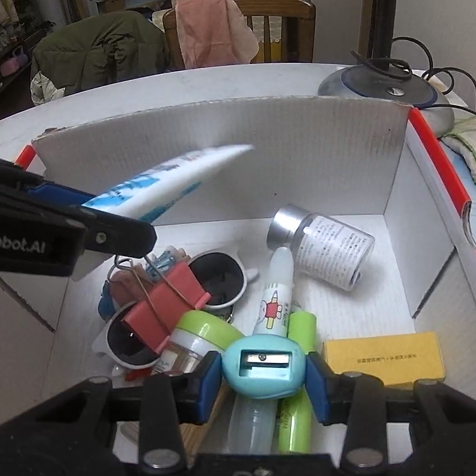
How much is the distance from the green-lidded jar at (203, 333) to the teal pencil sharpener at (263, 368)? -> 2.0in
How much is the distance from the small bottle at (327, 250) to the red binder clip at (166, 306)? -> 4.2in
How much is the distance from the cardboard box at (364, 158) to the white glue tube at (277, 301)? -> 5.0in
Teleop here, how wide is the small bottle so I can set the jaws? -> 1.7in
Compute the real length of the small bottle. -> 2.7in
From the camera's point of view, is the cardboard box or the red binder clip farther away? -> the cardboard box
